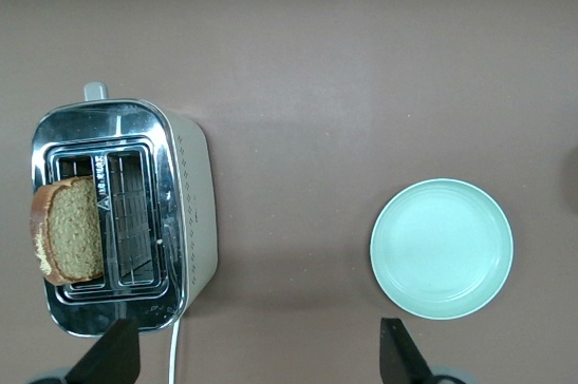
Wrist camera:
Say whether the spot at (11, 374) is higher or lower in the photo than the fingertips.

Lower

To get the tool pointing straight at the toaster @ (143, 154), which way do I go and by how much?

0.137m to the left, 0.058m up

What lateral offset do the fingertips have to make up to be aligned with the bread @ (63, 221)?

0.207m to the left

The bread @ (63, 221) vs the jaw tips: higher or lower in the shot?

Higher

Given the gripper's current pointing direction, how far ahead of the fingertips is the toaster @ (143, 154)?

Approximately 0.259m

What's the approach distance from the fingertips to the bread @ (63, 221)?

Approximately 0.233m

